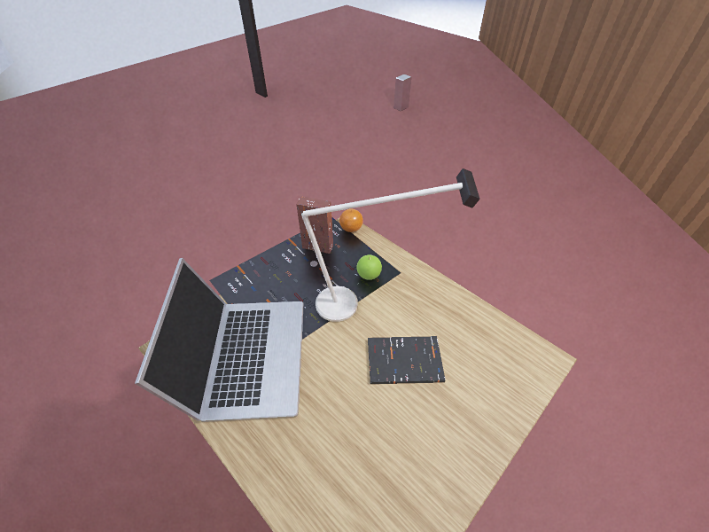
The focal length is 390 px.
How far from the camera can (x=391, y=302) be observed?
107.6cm

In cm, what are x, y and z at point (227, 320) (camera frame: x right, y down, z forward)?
(-33.5, 14.3, 102.0)

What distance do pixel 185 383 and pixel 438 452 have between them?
0.552 meters

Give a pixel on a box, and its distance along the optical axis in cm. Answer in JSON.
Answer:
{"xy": [317, 224], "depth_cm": 112.9}

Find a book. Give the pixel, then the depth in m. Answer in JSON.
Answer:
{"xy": [405, 360], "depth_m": 0.943}

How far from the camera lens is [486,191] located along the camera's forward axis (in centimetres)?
275.0

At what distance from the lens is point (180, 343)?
840 mm

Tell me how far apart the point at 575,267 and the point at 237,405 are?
6.875 feet

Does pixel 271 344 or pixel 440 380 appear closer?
pixel 440 380

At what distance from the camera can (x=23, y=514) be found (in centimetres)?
141.6

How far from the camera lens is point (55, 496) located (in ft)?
4.772

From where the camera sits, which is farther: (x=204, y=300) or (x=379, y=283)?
(x=379, y=283)

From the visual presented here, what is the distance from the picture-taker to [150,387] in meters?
0.730

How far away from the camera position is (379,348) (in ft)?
3.164

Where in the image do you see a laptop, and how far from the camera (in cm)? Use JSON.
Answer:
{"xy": [223, 354], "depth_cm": 95.2}

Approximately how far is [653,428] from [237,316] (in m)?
1.761

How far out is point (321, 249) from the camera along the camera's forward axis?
3.943 feet

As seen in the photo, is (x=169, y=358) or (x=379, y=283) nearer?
(x=169, y=358)

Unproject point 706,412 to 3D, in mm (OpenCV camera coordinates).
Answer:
(1517, 632, 1670)

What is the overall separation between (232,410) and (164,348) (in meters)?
0.202
